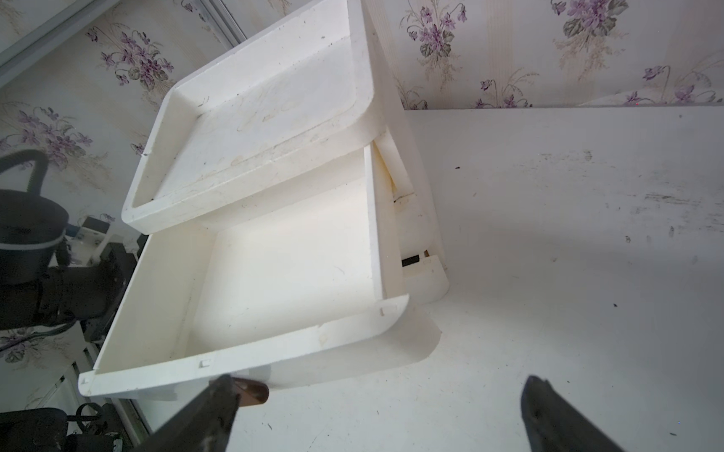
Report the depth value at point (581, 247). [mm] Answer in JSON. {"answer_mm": 325}
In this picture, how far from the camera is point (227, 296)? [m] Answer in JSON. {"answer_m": 0.281}
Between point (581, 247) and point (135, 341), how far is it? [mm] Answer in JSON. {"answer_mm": 463}
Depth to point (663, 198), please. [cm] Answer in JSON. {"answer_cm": 31.6}
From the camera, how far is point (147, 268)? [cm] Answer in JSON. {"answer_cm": 26.9}
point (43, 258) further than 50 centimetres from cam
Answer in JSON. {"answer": false}
